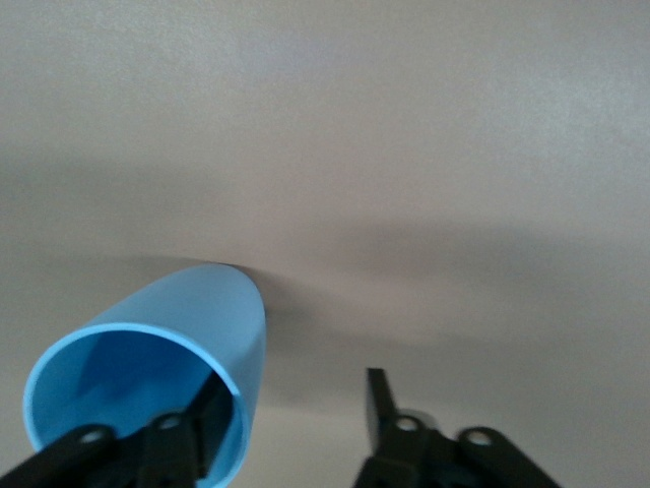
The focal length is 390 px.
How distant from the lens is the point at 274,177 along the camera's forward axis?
0.706ft

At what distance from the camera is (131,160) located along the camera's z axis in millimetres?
213

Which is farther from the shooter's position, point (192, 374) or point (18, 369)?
point (18, 369)

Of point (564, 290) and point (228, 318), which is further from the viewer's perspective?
point (564, 290)

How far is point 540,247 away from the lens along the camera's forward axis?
22.4cm

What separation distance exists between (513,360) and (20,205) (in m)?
0.305

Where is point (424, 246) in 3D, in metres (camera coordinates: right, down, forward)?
(0.055, 0.001, 0.225)

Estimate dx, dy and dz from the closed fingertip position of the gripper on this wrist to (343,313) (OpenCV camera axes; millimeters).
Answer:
(21, -19, 72)

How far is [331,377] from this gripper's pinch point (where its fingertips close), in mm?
88

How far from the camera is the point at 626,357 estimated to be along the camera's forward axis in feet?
0.795

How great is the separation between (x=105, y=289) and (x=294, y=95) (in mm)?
158

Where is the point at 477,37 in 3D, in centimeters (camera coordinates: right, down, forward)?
(7.6, -10.5, 19.6)

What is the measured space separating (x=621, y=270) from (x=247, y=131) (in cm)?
22.8

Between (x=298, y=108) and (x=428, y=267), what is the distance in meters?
0.115

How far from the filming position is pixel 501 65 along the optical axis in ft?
0.654

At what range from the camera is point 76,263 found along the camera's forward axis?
229 mm

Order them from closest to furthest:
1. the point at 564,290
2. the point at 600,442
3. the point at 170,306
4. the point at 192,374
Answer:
the point at 170,306
the point at 192,374
the point at 564,290
the point at 600,442

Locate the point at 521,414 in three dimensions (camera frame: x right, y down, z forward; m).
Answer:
(0.126, 0.110, 0.254)

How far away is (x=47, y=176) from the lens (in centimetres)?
21.6

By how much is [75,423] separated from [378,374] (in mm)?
121

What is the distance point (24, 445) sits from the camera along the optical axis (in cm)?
26.3

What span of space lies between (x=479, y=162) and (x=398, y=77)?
6.3 cm

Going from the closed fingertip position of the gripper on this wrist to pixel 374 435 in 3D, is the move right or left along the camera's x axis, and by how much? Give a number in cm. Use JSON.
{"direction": "right", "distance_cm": 2.6}

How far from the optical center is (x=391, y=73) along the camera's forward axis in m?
0.201

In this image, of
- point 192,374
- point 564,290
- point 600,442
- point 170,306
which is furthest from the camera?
point 600,442

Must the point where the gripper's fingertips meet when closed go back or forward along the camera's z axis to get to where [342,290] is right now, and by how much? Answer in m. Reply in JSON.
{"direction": "forward", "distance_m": 0.068}
